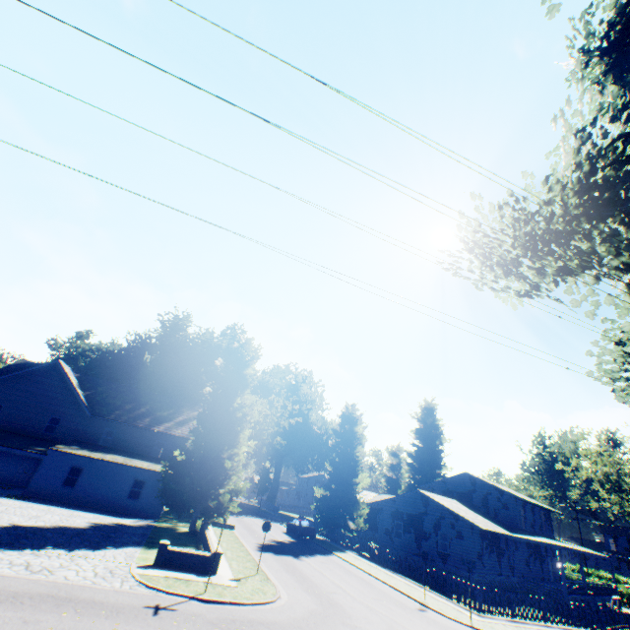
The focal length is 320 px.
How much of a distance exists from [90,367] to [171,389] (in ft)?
47.7

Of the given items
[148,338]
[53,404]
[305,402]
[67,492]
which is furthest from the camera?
[305,402]

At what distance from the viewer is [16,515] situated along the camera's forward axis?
58.9ft

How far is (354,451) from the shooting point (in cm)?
3931

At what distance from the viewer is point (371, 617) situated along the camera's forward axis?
44.9 feet

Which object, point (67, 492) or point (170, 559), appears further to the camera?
point (67, 492)

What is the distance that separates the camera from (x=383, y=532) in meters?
33.6

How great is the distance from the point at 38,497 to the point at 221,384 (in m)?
16.0

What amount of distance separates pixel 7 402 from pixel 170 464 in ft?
65.5

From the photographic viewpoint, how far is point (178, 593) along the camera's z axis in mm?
11578

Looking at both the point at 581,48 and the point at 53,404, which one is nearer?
the point at 581,48

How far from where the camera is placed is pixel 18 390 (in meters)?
30.8

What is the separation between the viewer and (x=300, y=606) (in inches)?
516

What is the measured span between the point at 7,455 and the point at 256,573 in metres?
27.9

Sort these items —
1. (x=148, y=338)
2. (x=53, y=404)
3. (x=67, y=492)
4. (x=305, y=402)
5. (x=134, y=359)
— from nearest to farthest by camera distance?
(x=67, y=492) < (x=53, y=404) < (x=134, y=359) < (x=148, y=338) < (x=305, y=402)

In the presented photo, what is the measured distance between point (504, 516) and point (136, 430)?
40.6m

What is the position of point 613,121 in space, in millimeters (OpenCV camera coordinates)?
(6265, -4056, 6605)

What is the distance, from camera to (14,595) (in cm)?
907

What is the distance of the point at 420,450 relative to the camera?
58.8m

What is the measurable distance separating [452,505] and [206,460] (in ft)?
80.2

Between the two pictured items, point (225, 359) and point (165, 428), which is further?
point (165, 428)

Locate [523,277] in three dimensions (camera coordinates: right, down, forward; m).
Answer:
(5.71, -1.04, 8.64)

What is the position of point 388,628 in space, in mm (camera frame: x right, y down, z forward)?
(2985, 12760, 12820)
